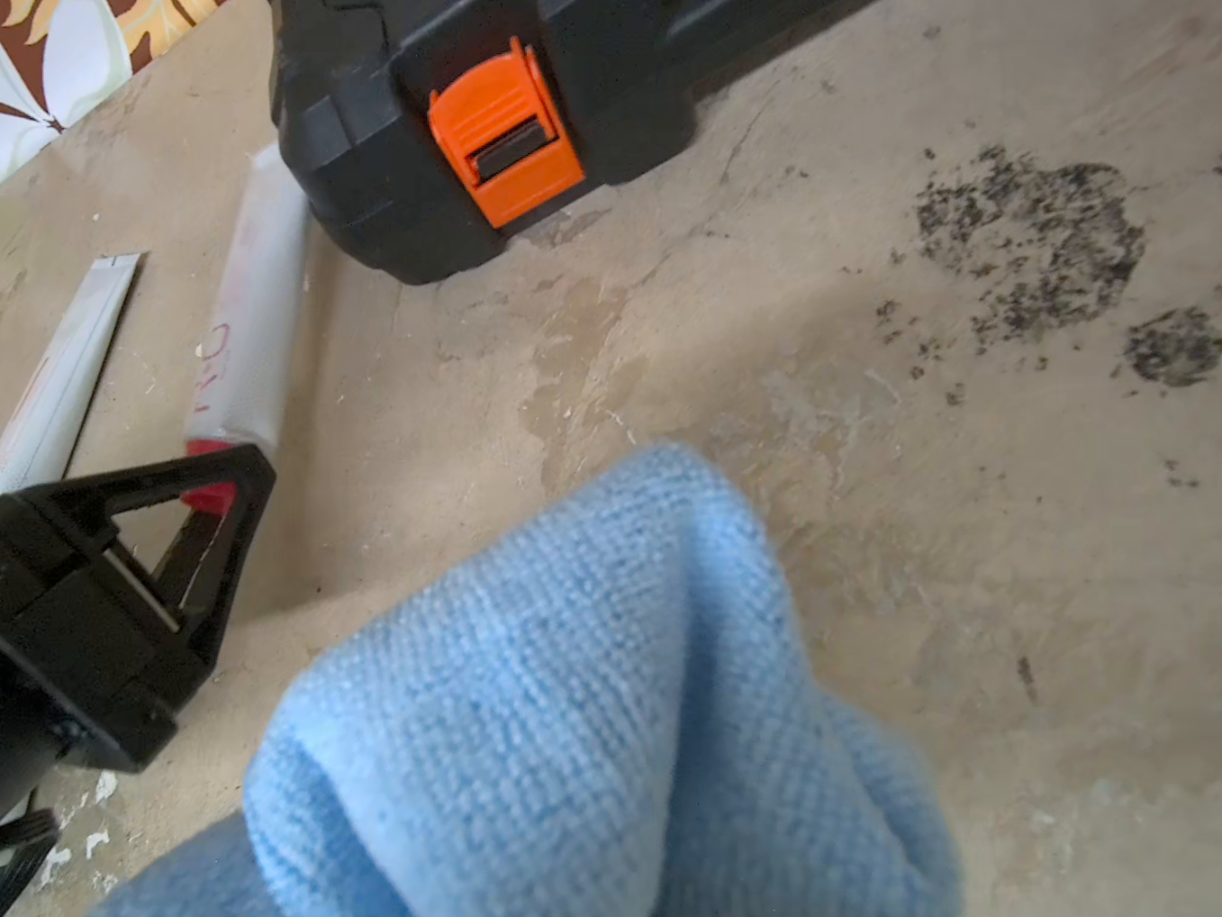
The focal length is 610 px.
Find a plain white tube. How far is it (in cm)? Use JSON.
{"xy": [245, 350], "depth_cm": 22.8}
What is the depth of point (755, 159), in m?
0.21
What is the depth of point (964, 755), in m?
0.15
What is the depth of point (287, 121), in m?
0.19
